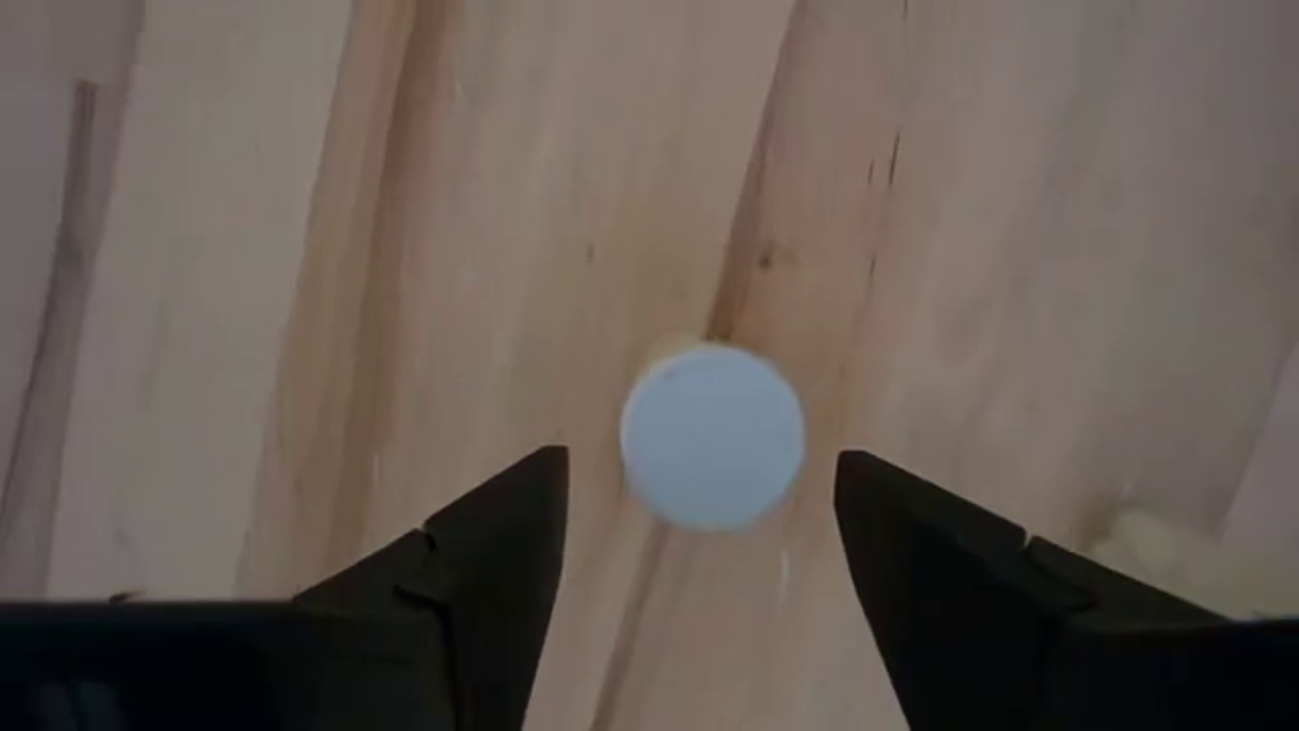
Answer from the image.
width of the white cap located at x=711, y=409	3.0 cm
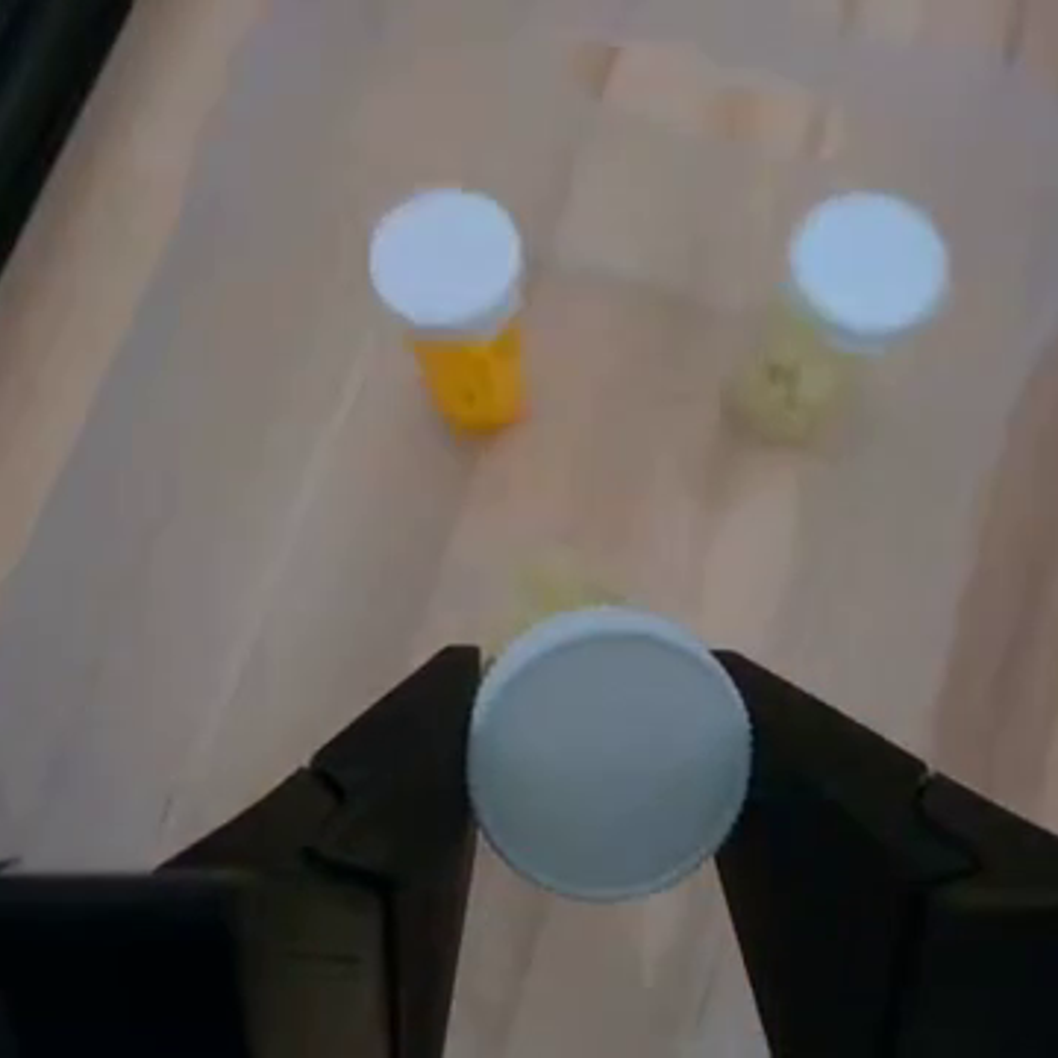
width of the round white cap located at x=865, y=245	2.6 cm
